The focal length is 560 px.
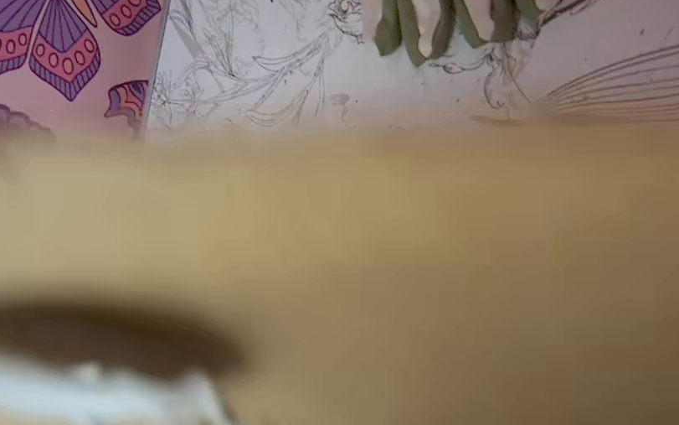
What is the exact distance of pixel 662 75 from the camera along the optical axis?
0.987 ft

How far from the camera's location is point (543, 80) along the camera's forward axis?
343 mm

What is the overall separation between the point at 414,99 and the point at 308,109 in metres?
0.103

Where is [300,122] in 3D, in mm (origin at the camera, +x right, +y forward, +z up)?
(-32, 479, 67)

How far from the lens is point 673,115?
0.296 m

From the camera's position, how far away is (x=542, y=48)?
0.344 m

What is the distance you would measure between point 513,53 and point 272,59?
22.4 cm

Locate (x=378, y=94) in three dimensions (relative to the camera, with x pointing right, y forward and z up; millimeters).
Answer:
(29, 423, 78)

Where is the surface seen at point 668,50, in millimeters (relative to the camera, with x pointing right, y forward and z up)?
(170, 300, 77)

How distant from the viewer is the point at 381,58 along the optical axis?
424mm

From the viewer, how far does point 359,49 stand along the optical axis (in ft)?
1.437

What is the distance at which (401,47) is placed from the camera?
41.3 centimetres

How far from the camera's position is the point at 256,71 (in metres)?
0.519

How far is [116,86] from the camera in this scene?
2.281ft
